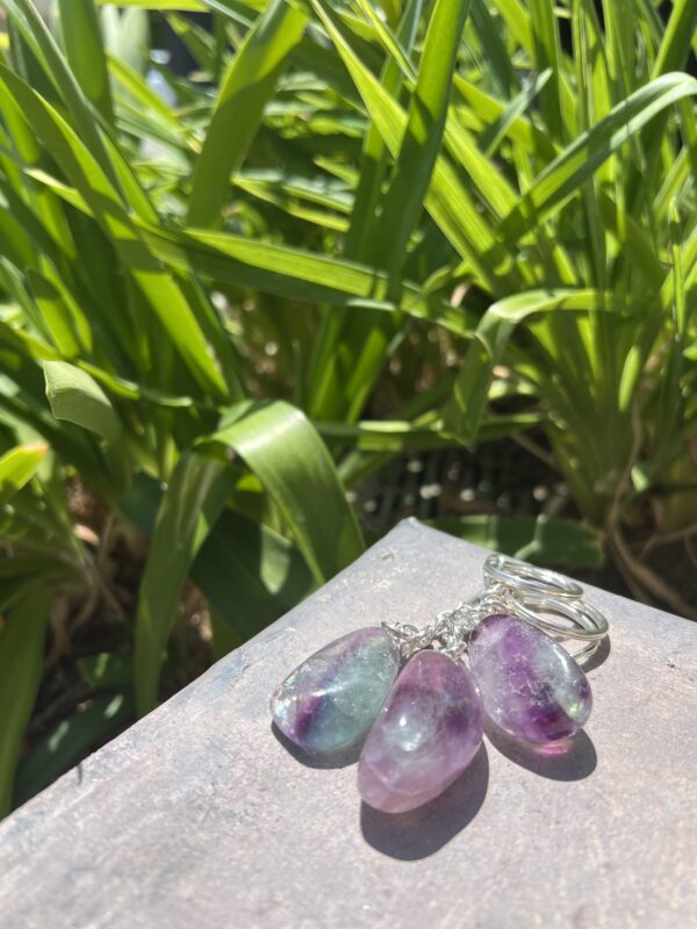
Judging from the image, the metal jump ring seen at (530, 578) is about 2.0cm long.
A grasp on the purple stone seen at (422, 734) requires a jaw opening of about 1.7cm.
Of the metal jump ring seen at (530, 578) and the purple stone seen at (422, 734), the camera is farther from the metal jump ring.
